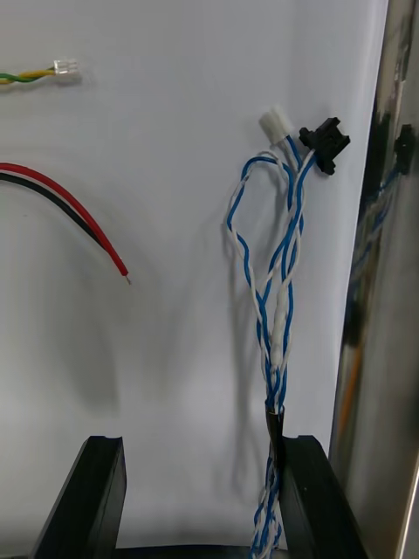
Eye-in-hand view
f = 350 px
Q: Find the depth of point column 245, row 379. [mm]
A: About 118 millimetres.
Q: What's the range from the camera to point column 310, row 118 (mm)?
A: About 95 millimetres.
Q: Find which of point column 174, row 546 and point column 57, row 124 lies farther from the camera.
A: Point column 174, row 546.
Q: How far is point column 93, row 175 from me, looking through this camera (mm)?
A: About 95 millimetres.
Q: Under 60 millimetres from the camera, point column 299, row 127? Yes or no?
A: No.
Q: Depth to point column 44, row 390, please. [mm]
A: About 113 millimetres.
